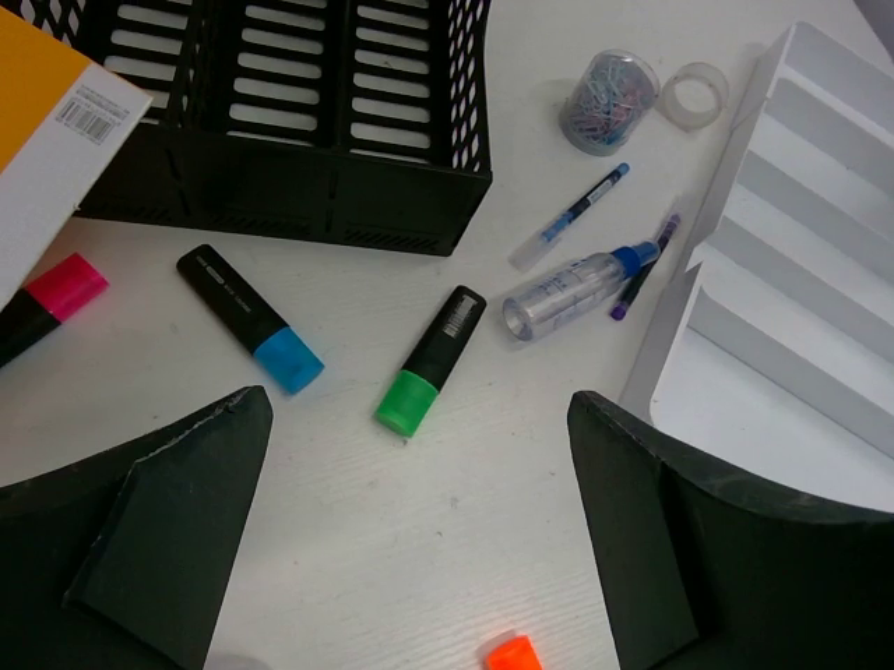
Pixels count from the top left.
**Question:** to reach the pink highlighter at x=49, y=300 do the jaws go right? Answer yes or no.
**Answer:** no

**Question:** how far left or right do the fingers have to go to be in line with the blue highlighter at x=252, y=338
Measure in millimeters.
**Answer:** left by 100

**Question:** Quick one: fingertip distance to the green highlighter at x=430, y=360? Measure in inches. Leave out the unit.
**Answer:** 7.1

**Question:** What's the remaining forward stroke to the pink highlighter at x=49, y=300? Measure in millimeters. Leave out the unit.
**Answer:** 117

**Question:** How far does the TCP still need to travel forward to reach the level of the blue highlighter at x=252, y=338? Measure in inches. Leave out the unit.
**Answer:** 4.5

